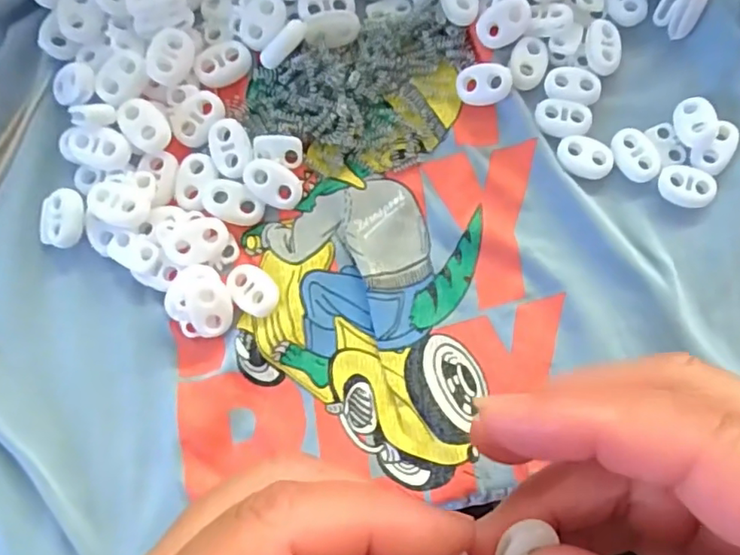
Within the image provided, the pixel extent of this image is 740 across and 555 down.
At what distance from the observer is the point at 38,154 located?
0.812ft

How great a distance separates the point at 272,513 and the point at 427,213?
14.1 centimetres

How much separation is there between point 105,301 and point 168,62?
9.3 centimetres

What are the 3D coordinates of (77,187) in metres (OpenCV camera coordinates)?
(-0.108, -0.033, 0.241)

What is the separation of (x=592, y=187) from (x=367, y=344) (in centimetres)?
10.6

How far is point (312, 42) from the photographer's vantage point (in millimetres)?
239

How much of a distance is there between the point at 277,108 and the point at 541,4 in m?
0.113

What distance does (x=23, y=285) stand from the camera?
0.787ft

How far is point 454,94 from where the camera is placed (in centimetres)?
23.6

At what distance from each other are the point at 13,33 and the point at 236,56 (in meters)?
0.087

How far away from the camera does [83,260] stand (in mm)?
239

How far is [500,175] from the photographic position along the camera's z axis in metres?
0.227

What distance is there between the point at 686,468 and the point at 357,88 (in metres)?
0.189

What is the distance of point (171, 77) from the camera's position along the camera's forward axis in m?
0.238

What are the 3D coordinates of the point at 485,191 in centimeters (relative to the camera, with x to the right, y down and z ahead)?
(4.6, -3.4, 22.6)

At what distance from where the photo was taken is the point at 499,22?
0.228 m

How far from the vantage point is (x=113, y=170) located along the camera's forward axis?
0.239 metres

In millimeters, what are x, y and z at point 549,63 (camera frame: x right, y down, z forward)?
(73, -87, 234)

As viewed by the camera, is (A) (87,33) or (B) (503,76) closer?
(B) (503,76)

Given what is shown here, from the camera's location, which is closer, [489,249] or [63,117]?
[489,249]

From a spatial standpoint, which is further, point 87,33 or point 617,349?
point 87,33
